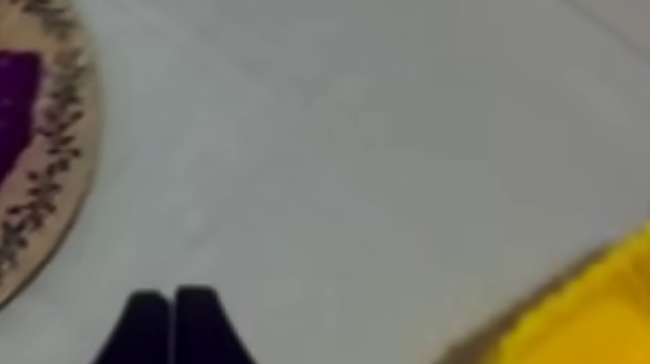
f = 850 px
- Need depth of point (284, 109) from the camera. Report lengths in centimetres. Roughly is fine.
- 49 centimetres
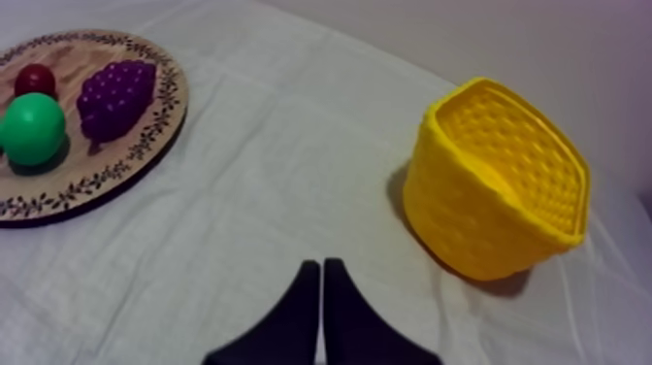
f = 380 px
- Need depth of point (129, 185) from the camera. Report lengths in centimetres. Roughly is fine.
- 28 centimetres
